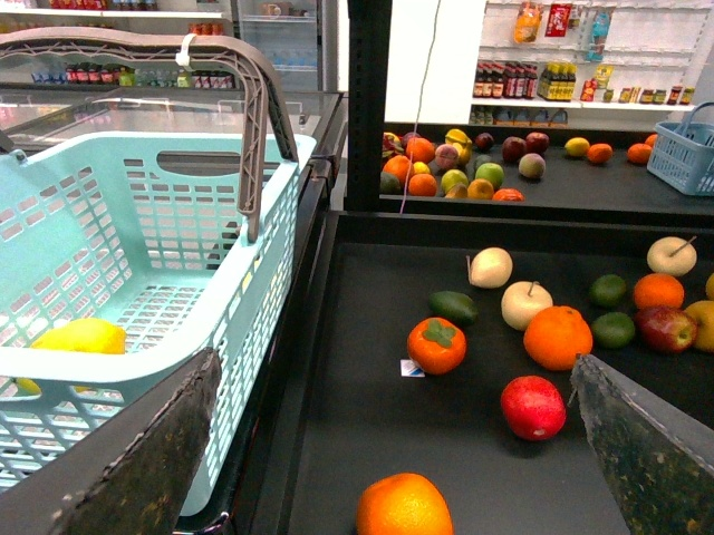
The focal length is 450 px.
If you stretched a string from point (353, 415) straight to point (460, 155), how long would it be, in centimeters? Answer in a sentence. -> The distance separating point (353, 415) and point (460, 155) is roughly 107.5 centimetres.
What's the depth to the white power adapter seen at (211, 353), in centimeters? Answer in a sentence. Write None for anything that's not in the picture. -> None
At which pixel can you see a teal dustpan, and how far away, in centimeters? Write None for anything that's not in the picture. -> None
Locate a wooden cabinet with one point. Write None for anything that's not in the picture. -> None
